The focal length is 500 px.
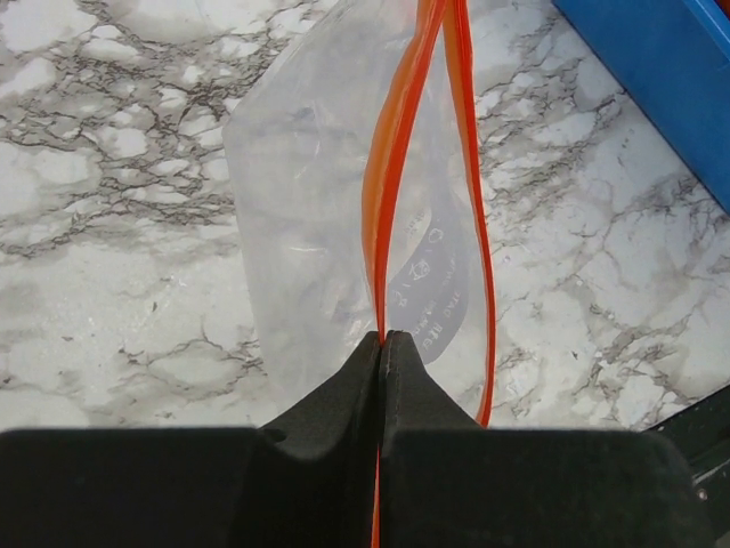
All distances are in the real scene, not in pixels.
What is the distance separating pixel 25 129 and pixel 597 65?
48.0cm

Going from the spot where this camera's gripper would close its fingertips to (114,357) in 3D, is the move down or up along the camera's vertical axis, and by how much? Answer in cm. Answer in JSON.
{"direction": "down", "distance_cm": 3.6}

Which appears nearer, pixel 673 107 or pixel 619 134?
pixel 673 107

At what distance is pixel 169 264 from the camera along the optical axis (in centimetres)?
35.9

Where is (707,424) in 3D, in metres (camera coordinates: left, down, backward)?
(-0.334, 0.147, -0.449)

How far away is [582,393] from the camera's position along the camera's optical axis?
0.42m

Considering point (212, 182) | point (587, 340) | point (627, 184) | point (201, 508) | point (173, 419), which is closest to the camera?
point (201, 508)

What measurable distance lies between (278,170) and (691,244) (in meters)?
0.41

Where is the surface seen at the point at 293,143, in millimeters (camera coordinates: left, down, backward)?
(55, -102, -393)

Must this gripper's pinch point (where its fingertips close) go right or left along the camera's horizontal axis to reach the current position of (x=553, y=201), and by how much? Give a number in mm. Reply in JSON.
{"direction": "right", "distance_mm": 166}

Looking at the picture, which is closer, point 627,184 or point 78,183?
point 78,183

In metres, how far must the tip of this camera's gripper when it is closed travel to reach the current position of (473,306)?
0.28

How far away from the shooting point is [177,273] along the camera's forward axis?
1.180ft

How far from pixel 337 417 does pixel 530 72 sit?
45.0cm

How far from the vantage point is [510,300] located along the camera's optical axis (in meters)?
0.42

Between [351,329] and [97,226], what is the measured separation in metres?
0.19

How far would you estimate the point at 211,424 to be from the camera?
0.35 metres

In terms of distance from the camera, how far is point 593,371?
0.43m

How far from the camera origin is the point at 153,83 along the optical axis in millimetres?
371

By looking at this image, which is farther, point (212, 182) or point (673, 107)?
point (673, 107)

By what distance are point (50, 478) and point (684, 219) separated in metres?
0.56

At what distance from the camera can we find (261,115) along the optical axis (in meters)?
0.39

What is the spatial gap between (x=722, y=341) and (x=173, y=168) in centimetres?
52.7

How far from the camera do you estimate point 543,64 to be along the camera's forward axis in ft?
1.48

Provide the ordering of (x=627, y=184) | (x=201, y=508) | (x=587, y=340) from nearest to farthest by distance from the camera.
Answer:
(x=201, y=508) < (x=587, y=340) < (x=627, y=184)

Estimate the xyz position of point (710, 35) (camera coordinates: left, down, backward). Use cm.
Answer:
(-25.9, -17.9, -34.8)

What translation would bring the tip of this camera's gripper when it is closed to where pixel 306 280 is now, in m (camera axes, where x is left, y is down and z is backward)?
(0.051, -0.015, -0.242)
